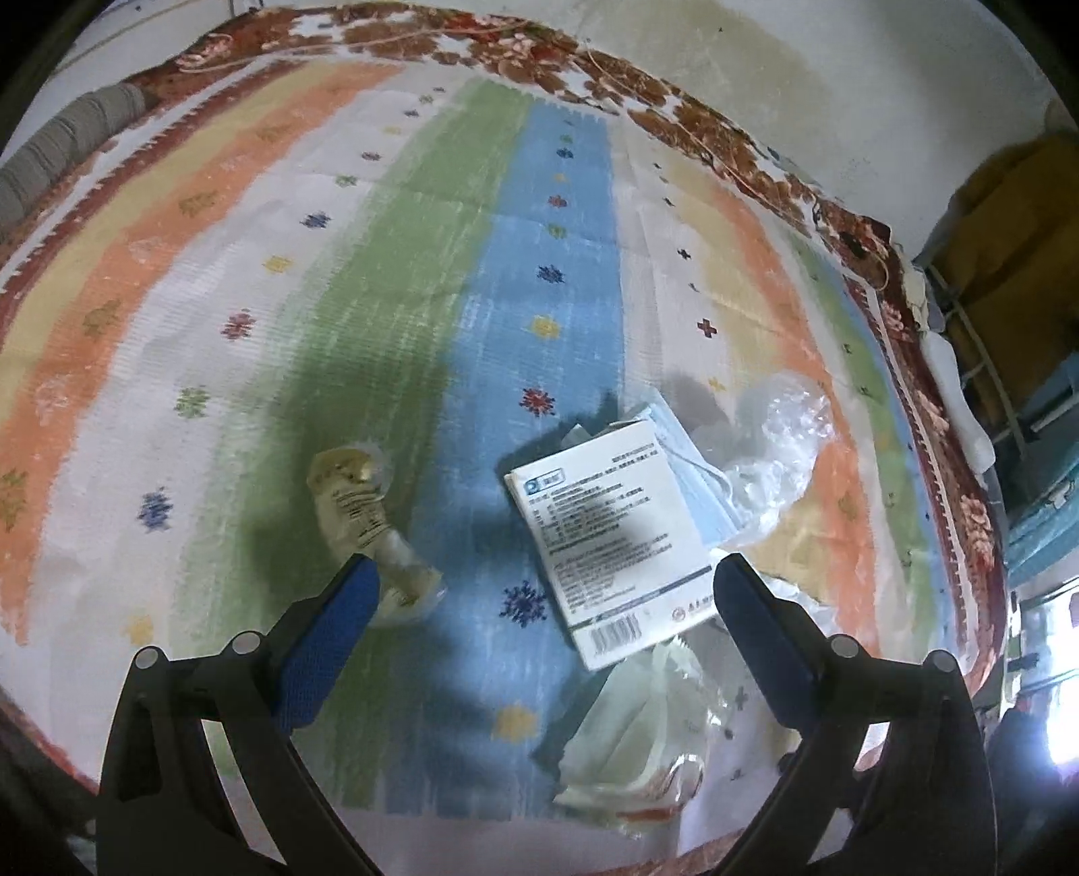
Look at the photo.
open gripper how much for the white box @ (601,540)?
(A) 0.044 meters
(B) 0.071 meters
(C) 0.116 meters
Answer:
B
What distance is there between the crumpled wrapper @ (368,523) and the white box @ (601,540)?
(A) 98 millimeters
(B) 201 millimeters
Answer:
A
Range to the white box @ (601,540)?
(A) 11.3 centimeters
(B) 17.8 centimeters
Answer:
B
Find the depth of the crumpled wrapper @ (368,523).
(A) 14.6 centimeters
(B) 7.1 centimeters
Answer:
A
